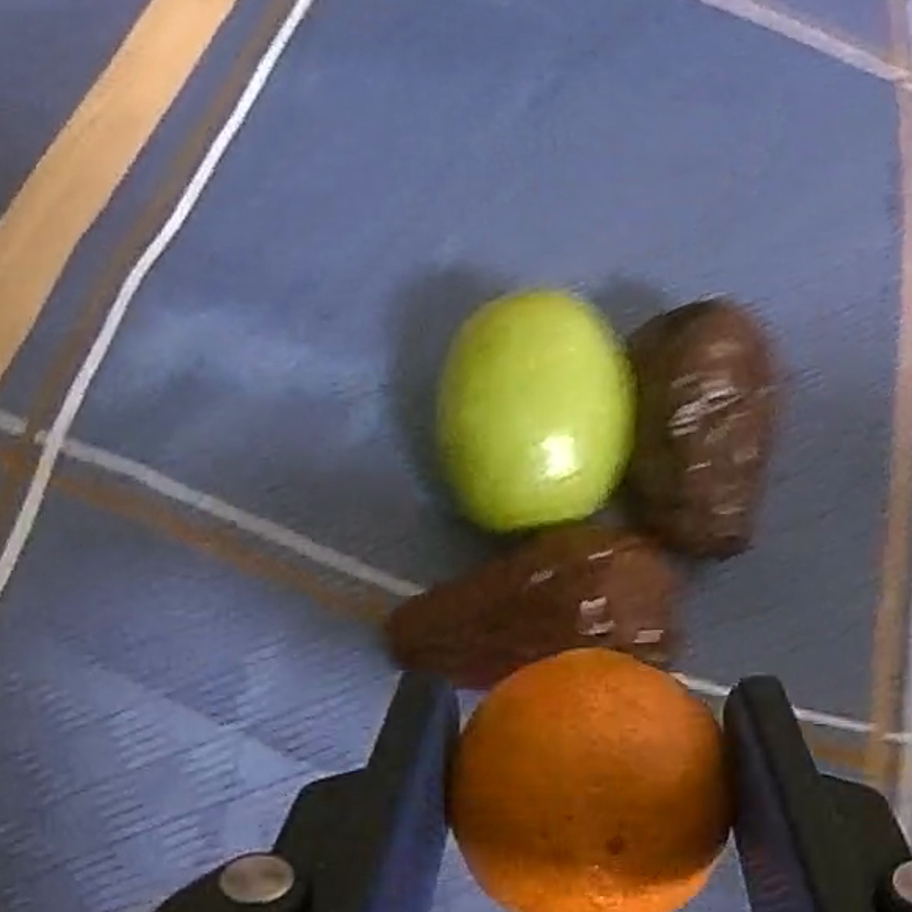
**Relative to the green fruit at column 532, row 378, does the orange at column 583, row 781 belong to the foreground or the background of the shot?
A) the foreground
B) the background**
A

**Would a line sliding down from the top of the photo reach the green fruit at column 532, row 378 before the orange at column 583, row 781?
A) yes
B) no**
A

